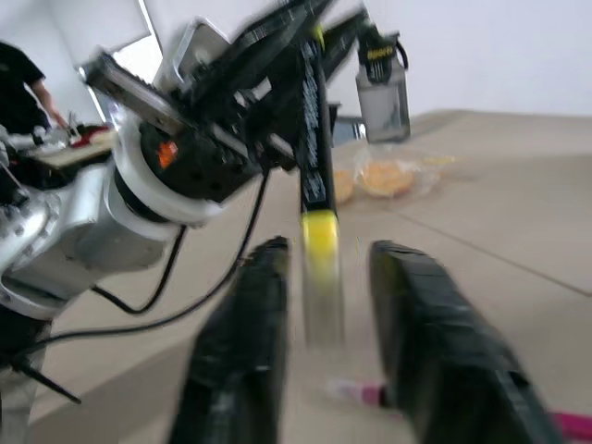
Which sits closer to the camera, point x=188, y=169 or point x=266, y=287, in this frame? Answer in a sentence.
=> For point x=188, y=169 versus point x=266, y=287, closer to the camera is point x=266, y=287.
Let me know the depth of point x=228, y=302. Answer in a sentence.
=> The estimated depth of point x=228, y=302 from the camera is 2.7 in.
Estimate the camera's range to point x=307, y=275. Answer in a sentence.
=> The distance between the camera and point x=307, y=275 comes out to 3.8 in.
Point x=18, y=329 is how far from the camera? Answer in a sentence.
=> From the lens, point x=18, y=329 is about 8.3 in away.
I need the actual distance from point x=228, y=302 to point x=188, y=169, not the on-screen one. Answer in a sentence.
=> Going straight from point x=228, y=302 to point x=188, y=169 covers 4.1 in.
